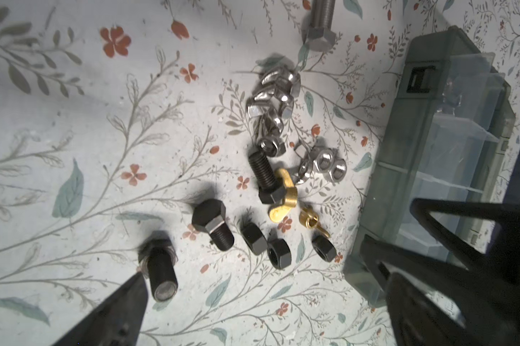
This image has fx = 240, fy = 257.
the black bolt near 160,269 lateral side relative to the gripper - left
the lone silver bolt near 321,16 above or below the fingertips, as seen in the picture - above
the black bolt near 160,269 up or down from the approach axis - down
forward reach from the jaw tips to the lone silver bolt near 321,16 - 165 mm
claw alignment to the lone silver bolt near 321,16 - right by 49 mm / up by 91 mm
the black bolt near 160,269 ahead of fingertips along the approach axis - 47 mm
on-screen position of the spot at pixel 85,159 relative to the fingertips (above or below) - above
